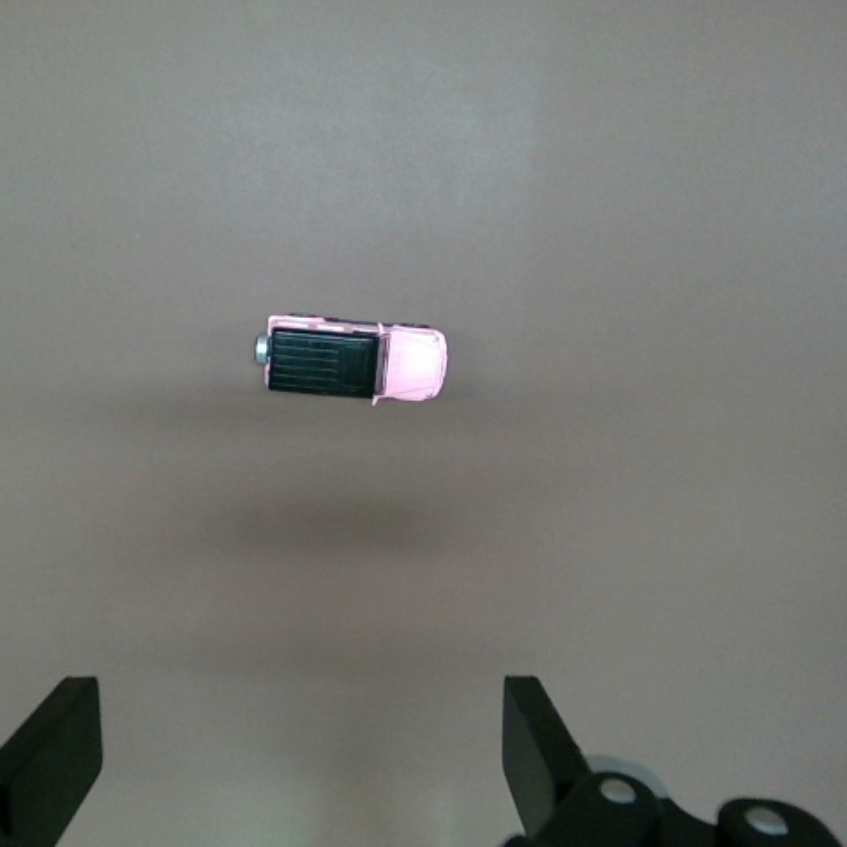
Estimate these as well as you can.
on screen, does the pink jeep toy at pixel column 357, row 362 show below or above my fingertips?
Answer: above
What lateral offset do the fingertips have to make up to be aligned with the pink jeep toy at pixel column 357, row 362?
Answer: right 1.7 cm
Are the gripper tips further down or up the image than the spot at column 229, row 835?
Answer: up
